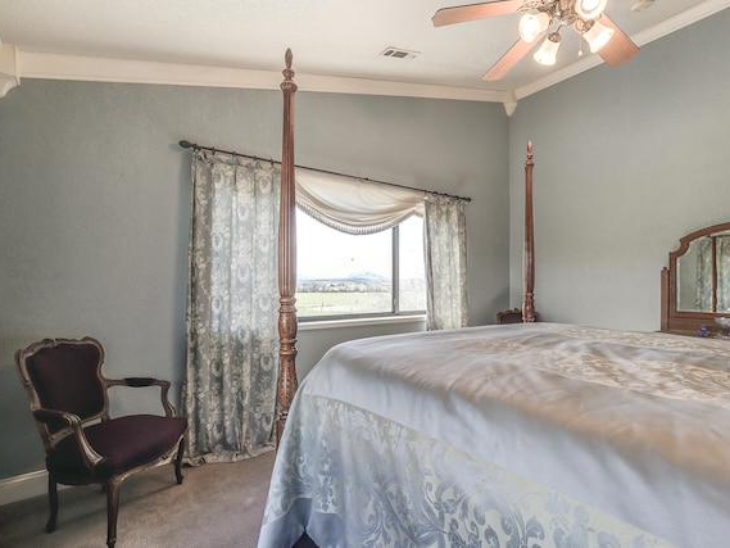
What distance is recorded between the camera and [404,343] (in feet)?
5.87

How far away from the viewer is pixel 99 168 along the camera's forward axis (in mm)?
2754

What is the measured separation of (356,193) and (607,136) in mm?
2208

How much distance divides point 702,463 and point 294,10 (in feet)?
8.86

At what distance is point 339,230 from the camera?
3.60 metres

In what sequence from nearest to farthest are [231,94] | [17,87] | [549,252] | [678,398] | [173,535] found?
[678,398] → [173,535] → [17,87] → [231,94] → [549,252]

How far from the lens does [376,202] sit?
3.75m

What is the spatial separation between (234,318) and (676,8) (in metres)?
3.76

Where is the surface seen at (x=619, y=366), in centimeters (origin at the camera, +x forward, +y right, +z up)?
(134, 80, -29)

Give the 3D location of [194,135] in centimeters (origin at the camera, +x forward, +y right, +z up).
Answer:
(303, -118, 96)

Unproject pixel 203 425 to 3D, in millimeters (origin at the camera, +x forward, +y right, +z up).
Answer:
(2918, -1077, -1010)

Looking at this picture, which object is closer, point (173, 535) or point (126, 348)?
point (173, 535)

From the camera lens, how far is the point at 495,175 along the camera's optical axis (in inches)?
177

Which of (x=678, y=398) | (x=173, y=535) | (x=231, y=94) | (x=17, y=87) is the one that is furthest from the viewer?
(x=231, y=94)

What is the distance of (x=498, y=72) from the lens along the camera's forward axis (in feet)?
8.22

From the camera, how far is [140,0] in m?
2.23

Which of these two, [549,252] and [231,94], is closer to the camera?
[231,94]

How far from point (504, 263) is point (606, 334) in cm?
260

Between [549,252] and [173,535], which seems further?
[549,252]

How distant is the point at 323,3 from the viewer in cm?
245

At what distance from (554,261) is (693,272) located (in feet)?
3.88

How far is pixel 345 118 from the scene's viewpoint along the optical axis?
3664mm

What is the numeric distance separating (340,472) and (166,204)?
222 cm
